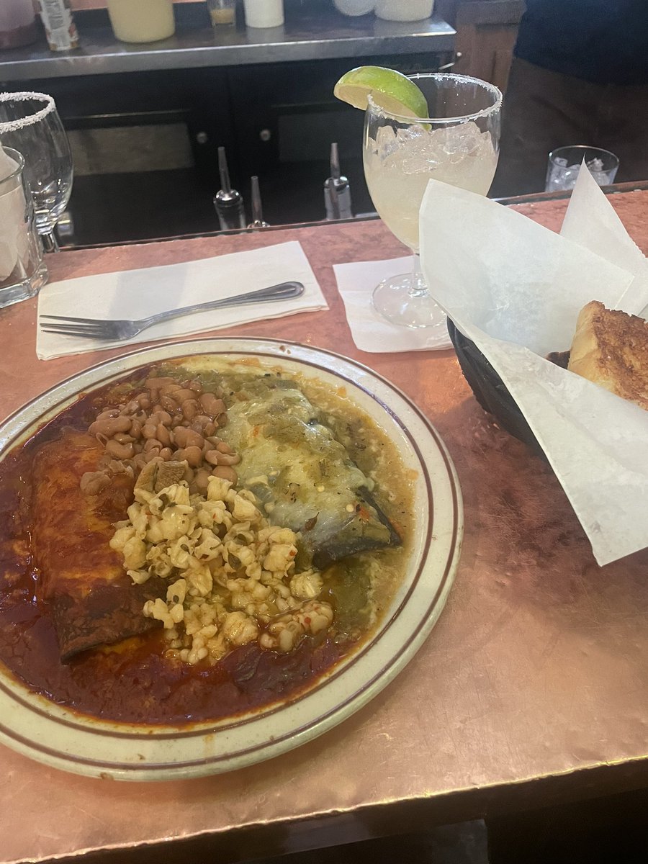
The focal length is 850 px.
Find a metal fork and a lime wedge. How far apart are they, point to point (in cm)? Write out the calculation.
Metal fork: pixel (144, 323), depth ≈ 57.2 cm
Lime wedge: pixel (381, 91), depth ≈ 52.2 cm
Difference across the image ≈ 20.6 cm
Depth difference = 57.2 - 52.2 = 5.0 cm
Straight-line distance = sqrt(difference across the image^2 + depth difference^2) = sqrt(20.6^2 + 5.0^2) = 21.2 cm
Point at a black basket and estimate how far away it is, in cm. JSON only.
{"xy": [491, 389], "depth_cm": 42.7}
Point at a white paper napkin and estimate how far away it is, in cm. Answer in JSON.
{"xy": [176, 295], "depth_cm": 60.0}
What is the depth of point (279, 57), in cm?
111.3
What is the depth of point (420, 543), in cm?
41.3
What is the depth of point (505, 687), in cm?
38.8
